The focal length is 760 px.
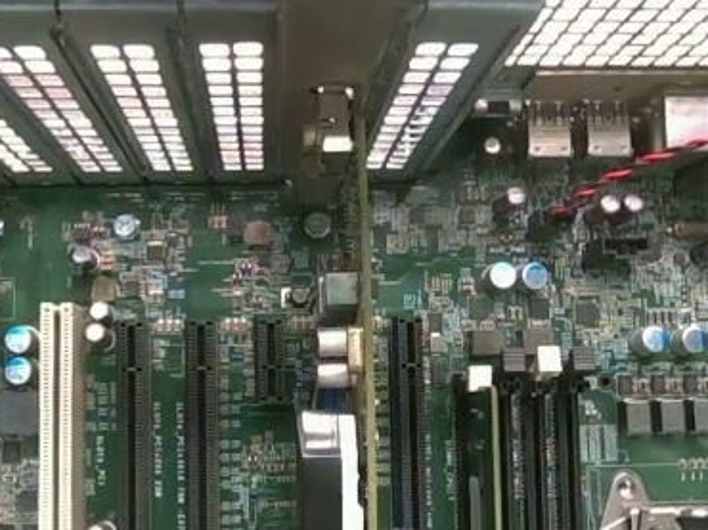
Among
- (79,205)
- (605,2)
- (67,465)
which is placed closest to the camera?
(605,2)

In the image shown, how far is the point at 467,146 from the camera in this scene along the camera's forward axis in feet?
0.79

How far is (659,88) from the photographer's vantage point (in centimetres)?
22.3

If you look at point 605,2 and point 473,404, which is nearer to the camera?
point 605,2

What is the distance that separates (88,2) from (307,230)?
4.61 inches

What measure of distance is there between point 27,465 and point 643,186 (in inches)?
8.08

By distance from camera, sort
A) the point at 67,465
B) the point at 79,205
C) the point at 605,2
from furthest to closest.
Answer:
the point at 79,205 > the point at 67,465 > the point at 605,2

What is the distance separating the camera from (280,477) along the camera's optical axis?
22.0 centimetres

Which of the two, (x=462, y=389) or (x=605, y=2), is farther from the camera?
(x=462, y=389)

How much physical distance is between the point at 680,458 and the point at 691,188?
0.273 feet

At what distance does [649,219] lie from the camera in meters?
0.24

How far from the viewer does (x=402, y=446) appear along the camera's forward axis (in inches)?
8.81

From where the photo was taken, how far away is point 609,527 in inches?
8.98

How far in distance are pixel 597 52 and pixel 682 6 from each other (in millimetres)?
26

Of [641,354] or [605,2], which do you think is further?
[641,354]

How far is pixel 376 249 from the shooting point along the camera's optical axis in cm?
23.5

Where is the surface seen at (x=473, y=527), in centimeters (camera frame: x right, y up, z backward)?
(3.6, -7.8, -22.3)

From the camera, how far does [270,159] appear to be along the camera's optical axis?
21.3cm

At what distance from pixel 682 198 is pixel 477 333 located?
3.13 inches

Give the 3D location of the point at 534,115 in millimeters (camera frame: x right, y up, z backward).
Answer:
(53, 43, -230)

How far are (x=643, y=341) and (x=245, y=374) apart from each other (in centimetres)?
12.2

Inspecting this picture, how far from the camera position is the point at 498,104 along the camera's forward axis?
22.4 cm

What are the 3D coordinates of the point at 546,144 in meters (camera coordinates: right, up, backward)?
(0.056, 0.035, -0.231)
